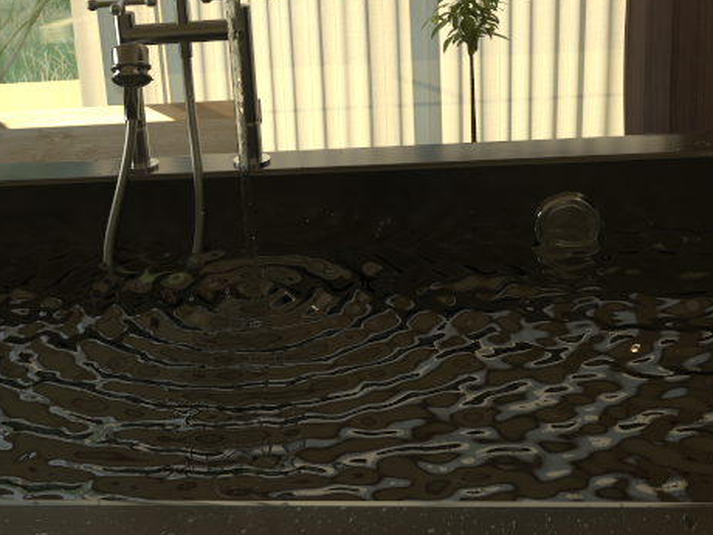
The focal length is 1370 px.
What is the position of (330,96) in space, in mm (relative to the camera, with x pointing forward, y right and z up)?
(4105, -77, 507)

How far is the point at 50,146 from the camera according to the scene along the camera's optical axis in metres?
3.40

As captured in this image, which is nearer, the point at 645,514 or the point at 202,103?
the point at 645,514

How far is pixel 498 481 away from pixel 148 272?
712mm

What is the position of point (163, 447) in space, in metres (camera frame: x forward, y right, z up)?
(1.43, -0.20, -0.19)

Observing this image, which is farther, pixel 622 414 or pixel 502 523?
pixel 622 414

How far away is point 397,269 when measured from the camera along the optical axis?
6.13 ft

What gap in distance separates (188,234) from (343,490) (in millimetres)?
724

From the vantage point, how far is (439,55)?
4.06 metres

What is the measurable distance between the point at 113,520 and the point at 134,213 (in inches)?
36.6

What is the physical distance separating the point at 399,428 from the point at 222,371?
241 millimetres

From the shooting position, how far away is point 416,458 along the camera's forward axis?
138cm

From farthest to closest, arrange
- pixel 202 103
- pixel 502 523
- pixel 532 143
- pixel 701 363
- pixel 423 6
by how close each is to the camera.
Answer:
1. pixel 423 6
2. pixel 202 103
3. pixel 532 143
4. pixel 701 363
5. pixel 502 523

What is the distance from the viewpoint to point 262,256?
6.30 feet

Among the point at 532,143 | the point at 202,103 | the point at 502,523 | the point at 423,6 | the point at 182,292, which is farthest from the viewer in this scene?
the point at 423,6

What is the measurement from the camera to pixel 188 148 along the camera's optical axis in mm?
3311

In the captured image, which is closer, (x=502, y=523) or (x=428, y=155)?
(x=502, y=523)

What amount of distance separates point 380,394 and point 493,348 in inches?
6.8

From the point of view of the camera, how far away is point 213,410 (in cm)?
149

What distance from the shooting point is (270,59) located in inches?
161

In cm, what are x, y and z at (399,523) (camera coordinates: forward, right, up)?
(106, 3, -19)

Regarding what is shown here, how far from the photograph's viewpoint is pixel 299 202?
1.94m

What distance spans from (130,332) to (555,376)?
1.70ft
